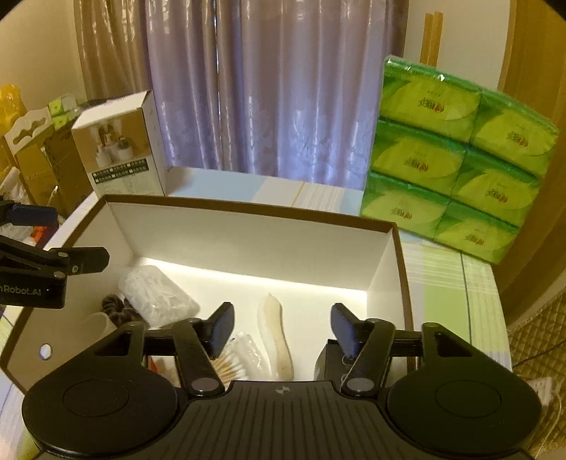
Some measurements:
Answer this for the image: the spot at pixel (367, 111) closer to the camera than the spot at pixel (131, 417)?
no
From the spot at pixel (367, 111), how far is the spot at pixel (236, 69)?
around 65 cm
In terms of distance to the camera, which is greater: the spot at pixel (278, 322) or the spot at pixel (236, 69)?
the spot at pixel (236, 69)
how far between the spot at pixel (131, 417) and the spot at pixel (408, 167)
around 39 cm
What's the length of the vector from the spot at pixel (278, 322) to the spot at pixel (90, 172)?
around 40 cm
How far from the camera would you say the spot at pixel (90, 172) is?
around 36 cm
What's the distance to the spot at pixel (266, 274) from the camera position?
around 33 cm
